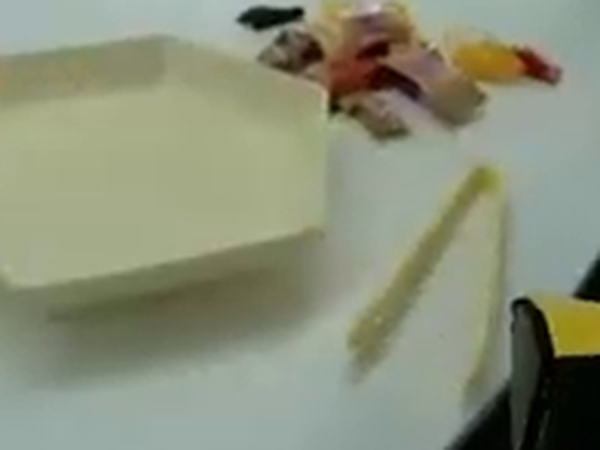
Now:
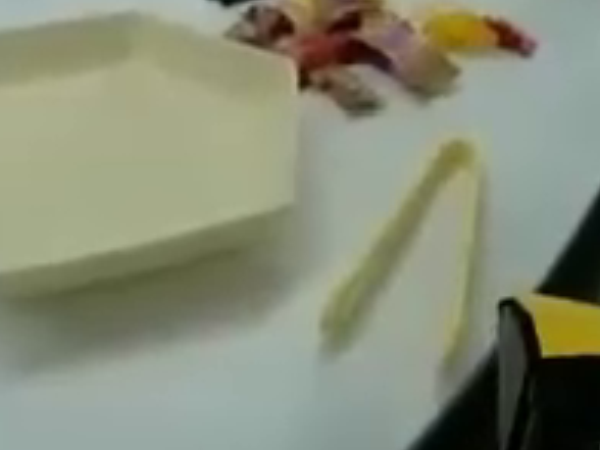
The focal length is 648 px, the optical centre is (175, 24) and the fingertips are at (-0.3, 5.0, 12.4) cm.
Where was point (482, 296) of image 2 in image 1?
[505, 320]
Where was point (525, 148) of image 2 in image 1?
[548, 176]
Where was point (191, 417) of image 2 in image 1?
[218, 432]
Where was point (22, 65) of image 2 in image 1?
[58, 85]
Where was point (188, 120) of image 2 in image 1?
[219, 143]
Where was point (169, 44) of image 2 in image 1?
[202, 67]
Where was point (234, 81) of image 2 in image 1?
[264, 105]
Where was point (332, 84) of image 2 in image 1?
[360, 110]
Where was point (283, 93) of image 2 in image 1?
[312, 118]
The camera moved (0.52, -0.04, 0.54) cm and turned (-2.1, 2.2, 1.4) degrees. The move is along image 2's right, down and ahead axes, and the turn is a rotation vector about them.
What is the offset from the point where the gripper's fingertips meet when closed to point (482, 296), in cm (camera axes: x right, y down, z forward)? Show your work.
In image 1: (505, 320)
Lens distortion: too large to triangulate
Depth by eye ≈ 22.1 cm
Right of the camera ≈ 12.2 cm
Down from the camera ≈ 10.8 cm
Offset = (right, down, depth) - fingertips = (12.2, 10.8, 22.1) - (-0.3, 5.0, 12.4) = (12.5, 5.8, 9.7) cm
If I closed now, would that point be between the fingertips? no
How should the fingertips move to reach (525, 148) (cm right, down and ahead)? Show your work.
In image 1: (548, 176)
Lens distortion: too large to triangulate
Depth by eye ≈ 31.2 cm
Right of the camera ≈ 19.0 cm
Down from the camera ≈ 6.7 cm
Offset = (right, down, depth) - fingertips = (19.0, 6.7, 31.2) - (-0.3, 5.0, 12.4) = (19.3, 1.7, 18.8) cm
If I closed now, would that point be between the fingertips? no
